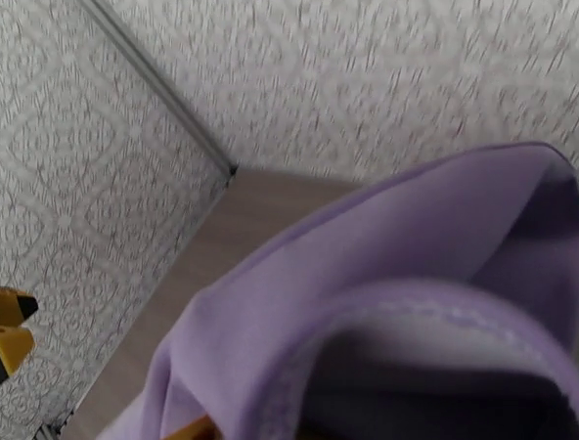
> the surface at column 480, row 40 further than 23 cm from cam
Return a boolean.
true
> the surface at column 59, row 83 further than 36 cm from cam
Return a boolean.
true
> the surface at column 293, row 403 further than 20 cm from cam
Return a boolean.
false
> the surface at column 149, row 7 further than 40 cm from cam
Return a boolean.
true
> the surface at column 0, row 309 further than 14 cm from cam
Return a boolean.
true
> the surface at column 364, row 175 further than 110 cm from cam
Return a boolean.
false
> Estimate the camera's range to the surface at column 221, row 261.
75 cm
